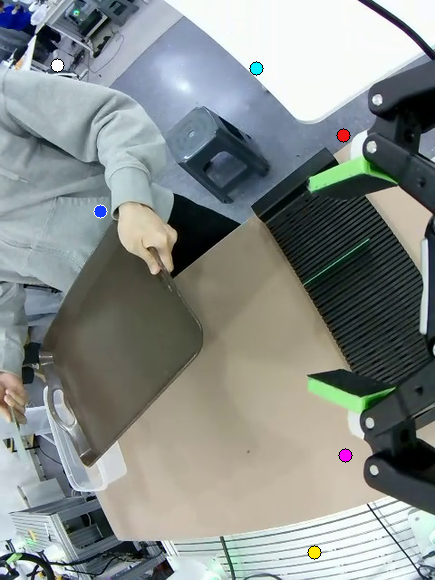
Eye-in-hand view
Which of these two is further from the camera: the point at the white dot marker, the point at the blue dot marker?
It's the point at the white dot marker.
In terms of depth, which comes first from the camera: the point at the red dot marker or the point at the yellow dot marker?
The point at the yellow dot marker is in front.
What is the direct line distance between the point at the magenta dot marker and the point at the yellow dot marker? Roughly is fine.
They're about 388 millimeters apart.
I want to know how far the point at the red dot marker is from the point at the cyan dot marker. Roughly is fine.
Estimated: 896 millimeters.
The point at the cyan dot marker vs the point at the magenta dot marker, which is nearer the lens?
Pretty sure it's the point at the magenta dot marker.
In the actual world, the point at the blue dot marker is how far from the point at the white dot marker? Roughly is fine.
approx 4565 millimeters
